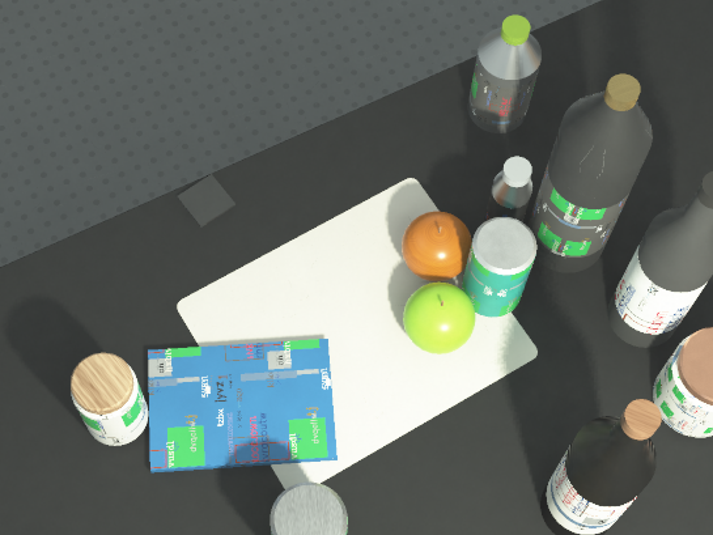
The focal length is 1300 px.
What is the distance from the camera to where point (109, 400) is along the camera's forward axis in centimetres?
126.7

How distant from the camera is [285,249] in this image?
4.814ft

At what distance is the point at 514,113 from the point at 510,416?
353mm

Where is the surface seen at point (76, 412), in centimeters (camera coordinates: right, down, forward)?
(-30.0, 15.5, 138.1)

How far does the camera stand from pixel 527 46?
55.97 inches

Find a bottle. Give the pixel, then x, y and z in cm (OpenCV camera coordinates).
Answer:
[504, 76], at (16.1, -20.8, 143.2)

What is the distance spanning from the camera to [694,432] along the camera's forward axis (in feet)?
4.49

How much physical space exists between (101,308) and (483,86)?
1.614 feet

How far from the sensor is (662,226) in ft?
4.12

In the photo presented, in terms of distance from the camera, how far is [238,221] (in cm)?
148.1

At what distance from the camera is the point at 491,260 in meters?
1.33

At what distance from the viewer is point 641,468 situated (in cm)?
115.1

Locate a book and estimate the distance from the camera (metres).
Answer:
[241, 406], 1.378 metres

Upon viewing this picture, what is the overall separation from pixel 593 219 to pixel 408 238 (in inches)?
7.82

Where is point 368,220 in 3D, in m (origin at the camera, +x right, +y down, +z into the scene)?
(0.013, -0.054, 1.485)

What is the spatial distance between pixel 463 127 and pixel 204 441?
48.3cm
